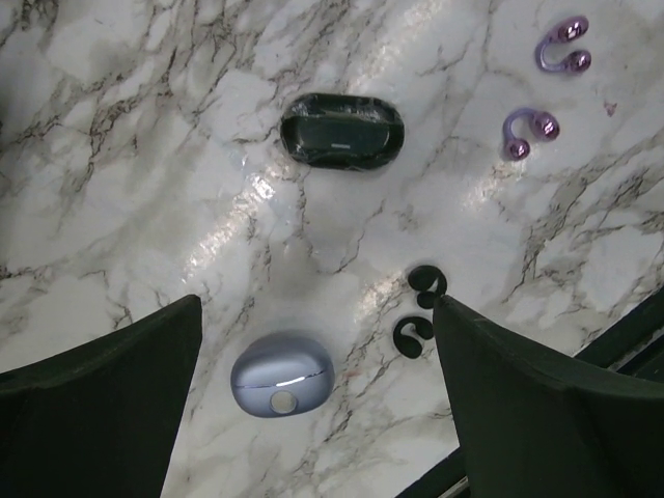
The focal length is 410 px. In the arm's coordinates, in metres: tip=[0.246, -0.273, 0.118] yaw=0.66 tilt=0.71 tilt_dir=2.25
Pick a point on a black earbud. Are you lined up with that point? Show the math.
Black earbud: at (409, 347)
Spot straight below the gripper: (327, 257)
Gap right in the picture ~ 0.050 m
Gap up in the picture ~ -0.055 m
Picture right, in the arm's axes = (cos(yaw), sin(yaw)) = (cos(0.66), sin(0.66)) = (0.790, 0.613)
Picture up, in the arm's axes = (-sin(yaw), cos(yaw)) = (-0.613, 0.790)
Move = gap right * picture right + gap up * picture up = 0.050 * (0.790, 0.613) + (-0.055) * (-0.613, 0.790) = (0.073, -0.013) m
New position = tip + move = (0.246, -0.273) + (0.073, -0.013) = (0.319, -0.286) m
Distance to move = sqrt(0.073**2 + (-0.013)**2) = 0.074 m
Lined up (within 0.02 m)? 0.074 >= 0.02, so no
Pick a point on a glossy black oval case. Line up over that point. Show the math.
Glossy black oval case: at (337, 132)
Spot straight below the gripper: (327, 257)
Gap right in the picture ~ 0.007 m
Gap up in the picture ~ 0.071 m
Picture right, in the arm's axes = (cos(yaw), sin(yaw)) = (cos(0.66), sin(0.66)) = (0.790, 0.613)
Picture up, in the arm's axes = (-sin(yaw), cos(yaw)) = (-0.613, 0.790)
Move = gap right * picture right + gap up * picture up = 0.007 * (0.790, 0.613) + 0.071 * (-0.613, 0.790) = (-0.038, 0.060) m
New position = tip + move = (0.246, -0.273) + (-0.038, 0.060) = (0.208, -0.213) m
Distance to move = sqrt((-0.038)**2 + 0.060**2) = 0.071 m
Lined up before the move (within 0.02 m)? 0.071 >= 0.02, so no
